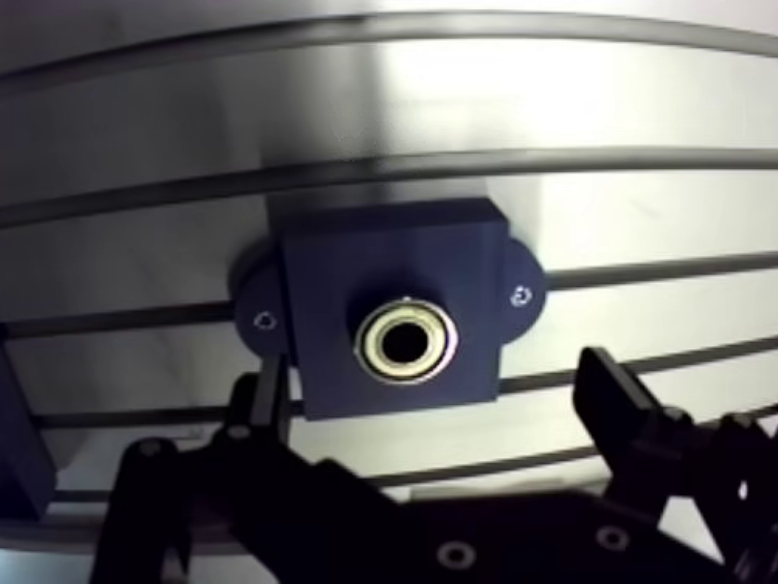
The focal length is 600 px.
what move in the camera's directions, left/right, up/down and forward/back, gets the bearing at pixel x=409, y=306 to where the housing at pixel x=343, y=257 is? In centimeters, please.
left 2 cm / up 2 cm / back 0 cm
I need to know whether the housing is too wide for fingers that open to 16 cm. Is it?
no
